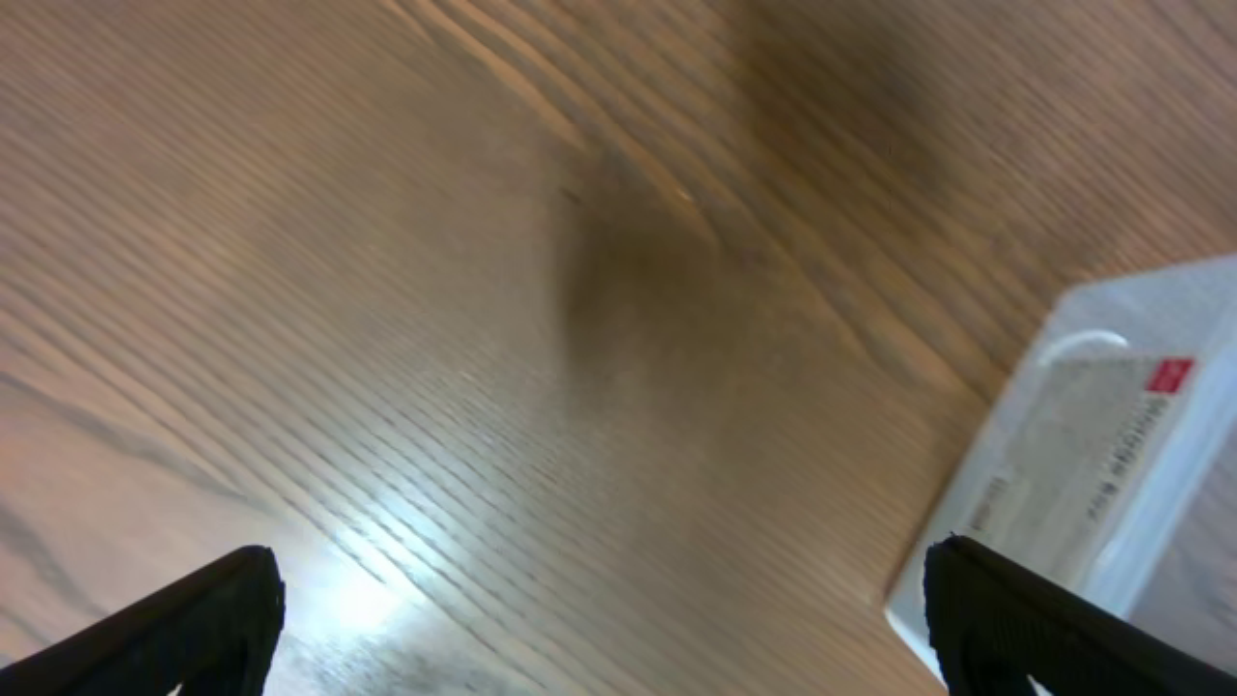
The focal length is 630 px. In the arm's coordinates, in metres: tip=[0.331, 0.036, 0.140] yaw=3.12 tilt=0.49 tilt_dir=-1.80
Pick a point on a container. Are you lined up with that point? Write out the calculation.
Container: pixel (1093, 486)
Going straight down, the gripper lands at: (577, 444)
Offset right in the picture ≈ 0.153 m
Offset up in the picture ≈ -0.004 m
Picture right, in the arm's axes = (cos(yaw), sin(yaw)) = (cos(3.12), sin(3.12)) = (-1.000, 0.022)
Picture up, in the arm's axes = (-sin(yaw), cos(yaw)) = (-0.022, -1.000)
Move = offset right × picture right + offset up × picture up = 0.153 × (-1.000, 0.022) + (-0.004) × (-0.022, -1.000) = (-0.153, 0.007) m
Goal = tip + move = (0.331, 0.036) + (-0.153, 0.007) = (0.178, 0.043) m
Distance to move = √((-0.153)² + 0.007²) = 0.153 m
Lined up (within 0.02 m)? 0.153 ≥ 0.02, so no
